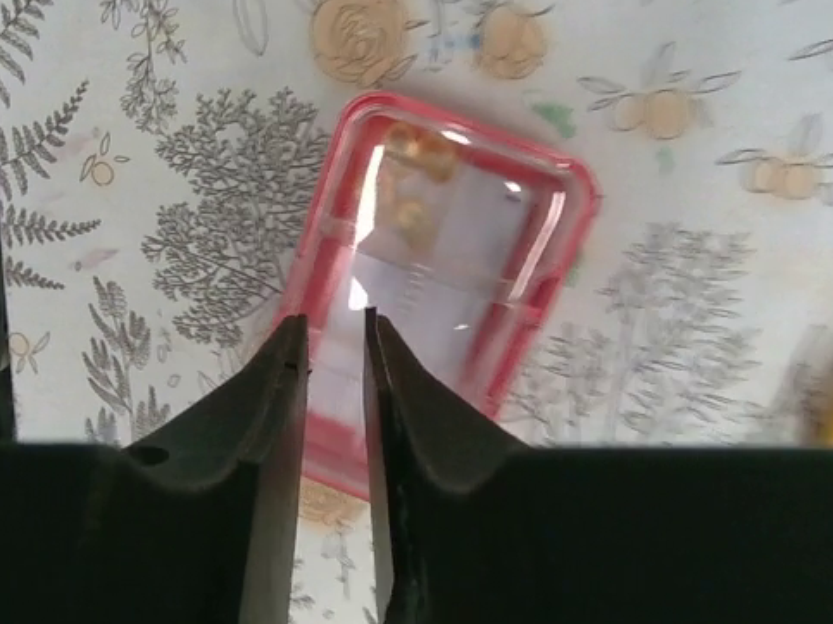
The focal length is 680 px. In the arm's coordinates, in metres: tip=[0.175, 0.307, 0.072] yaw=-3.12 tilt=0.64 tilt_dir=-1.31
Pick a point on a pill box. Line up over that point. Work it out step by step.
Pill box: at (447, 221)
Going straight down, the gripper lands at: (368, 266)
Error right in the image ≈ 0.022 m
Error up in the image ≈ 0.015 m
Image right, in the arm's axes = (cos(yaw), sin(yaw)) = (cos(-3.12), sin(-3.12)) = (-1.000, -0.022)
Image up, in the arm's axes = (-sin(yaw), cos(yaw)) = (0.022, -1.000)
Move = error right × image right + error up × image up = 0.022 × (-1.000, -0.022) + 0.015 × (0.022, -1.000) = (-0.022, -0.015) m
Target = tip + move = (0.175, 0.307) + (-0.022, -0.015) = (0.153, 0.292) m
Distance to move = √((-0.022)² + (-0.015)²) = 0.027 m
Lined up to begin with (within 0.02 m)? 0.027 ≥ 0.02, so no
